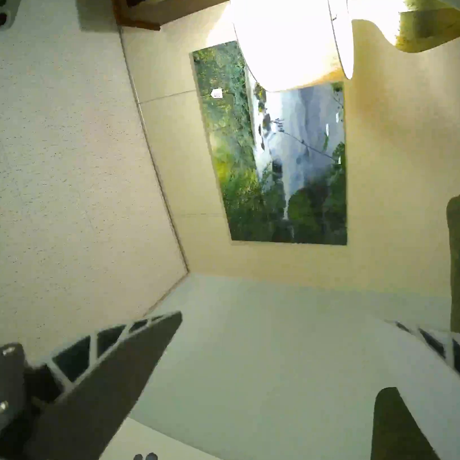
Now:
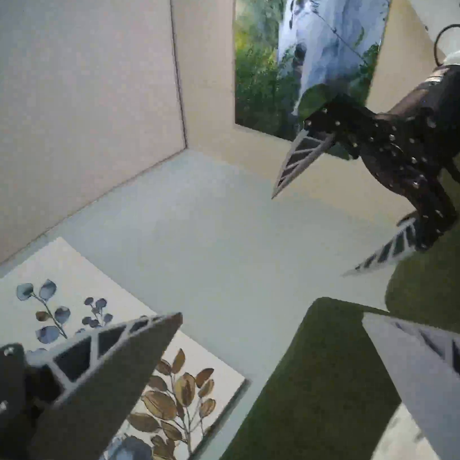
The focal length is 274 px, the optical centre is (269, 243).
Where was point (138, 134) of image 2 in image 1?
[143, 272]
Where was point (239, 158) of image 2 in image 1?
[243, 269]
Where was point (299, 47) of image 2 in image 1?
[275, 163]
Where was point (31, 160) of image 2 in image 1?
[45, 321]
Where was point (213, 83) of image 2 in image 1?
[204, 210]
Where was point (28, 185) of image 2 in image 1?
[46, 347]
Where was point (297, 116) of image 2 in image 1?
[288, 220]
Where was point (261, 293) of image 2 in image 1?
[313, 402]
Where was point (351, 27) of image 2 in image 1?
[316, 135]
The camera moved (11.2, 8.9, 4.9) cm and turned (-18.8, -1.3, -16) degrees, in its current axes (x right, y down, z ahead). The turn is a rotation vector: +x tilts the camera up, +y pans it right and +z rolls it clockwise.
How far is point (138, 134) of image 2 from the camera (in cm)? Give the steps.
Match in image 1: (143, 272)
Lens distortion: too large to triangulate
Depth: about 172.5 cm
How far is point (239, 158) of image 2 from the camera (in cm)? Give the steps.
Match in image 1: (243, 269)
Lens distortion: small
With the camera's turn undone = (243, 269) rotated by (18.8, 1.3, 16) degrees = (255, 171)
Shift in x = 255 - 239 = 16 px
Pixels from centre = 255 - 269 = -14 px
Depth = (focal length * move right - pixels from centre * move ahead) / shift = (274 * 11.2 - (-14) * 4.9) / 16 = (3068.8 - (-68.6)) / 16 = 3137.4 / 16 = 196.1 cm
